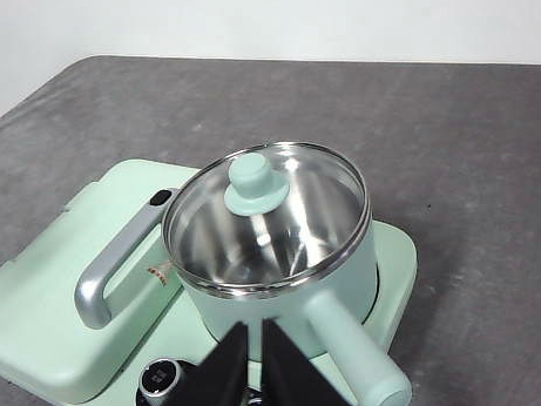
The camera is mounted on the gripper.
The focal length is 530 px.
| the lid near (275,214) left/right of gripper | right |
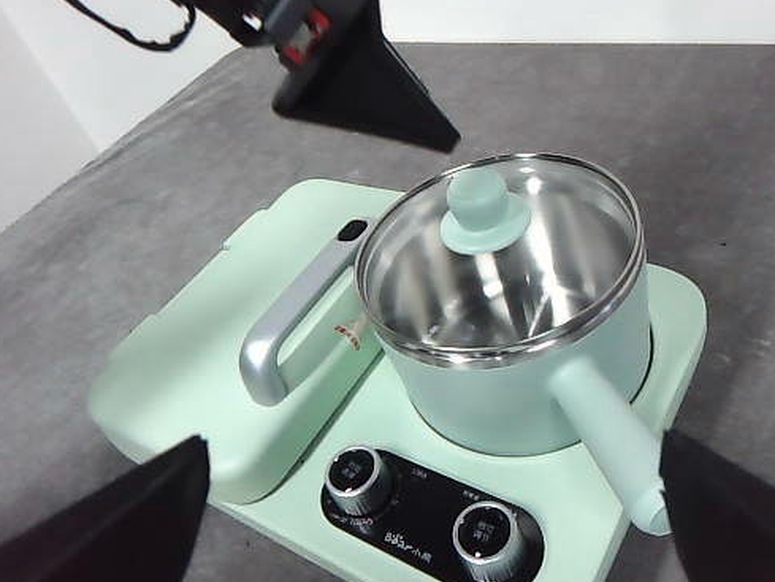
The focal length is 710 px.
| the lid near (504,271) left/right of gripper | right |
